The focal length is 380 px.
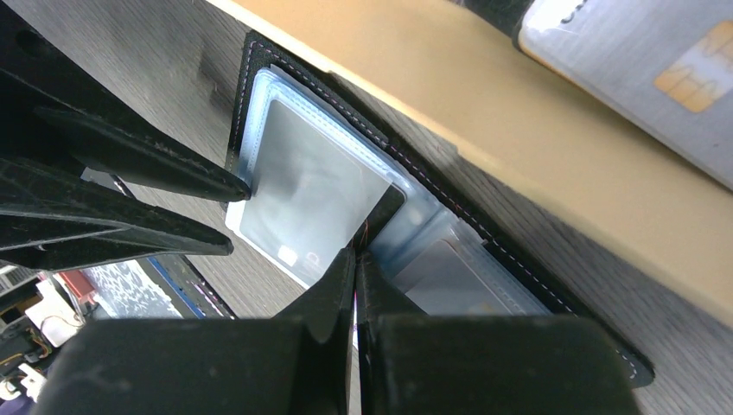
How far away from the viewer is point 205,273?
0.923ft

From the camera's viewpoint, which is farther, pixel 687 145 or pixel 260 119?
pixel 260 119

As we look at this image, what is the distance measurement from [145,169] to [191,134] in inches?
2.00

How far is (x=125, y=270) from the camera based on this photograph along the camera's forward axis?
1.378 feet

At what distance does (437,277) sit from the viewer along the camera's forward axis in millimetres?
119

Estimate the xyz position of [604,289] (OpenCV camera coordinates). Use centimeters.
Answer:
(6.5, 2.1, 10.0)

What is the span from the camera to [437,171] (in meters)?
0.112

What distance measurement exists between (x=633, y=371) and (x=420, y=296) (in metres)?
0.063

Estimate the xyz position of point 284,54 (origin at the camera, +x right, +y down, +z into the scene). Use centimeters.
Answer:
(-2.4, -4.9, 11.6)

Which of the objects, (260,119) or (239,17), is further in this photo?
(260,119)

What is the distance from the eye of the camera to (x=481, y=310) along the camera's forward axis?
0.114 m

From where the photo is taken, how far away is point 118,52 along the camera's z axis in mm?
188

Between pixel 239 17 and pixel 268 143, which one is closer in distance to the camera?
pixel 239 17

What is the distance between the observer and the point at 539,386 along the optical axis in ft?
0.098

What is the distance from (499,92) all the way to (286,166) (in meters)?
0.090

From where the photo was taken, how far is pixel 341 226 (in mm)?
140

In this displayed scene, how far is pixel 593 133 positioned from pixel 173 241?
13.2 cm

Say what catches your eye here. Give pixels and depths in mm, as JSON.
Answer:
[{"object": "card", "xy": [315, 199], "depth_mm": 139}]
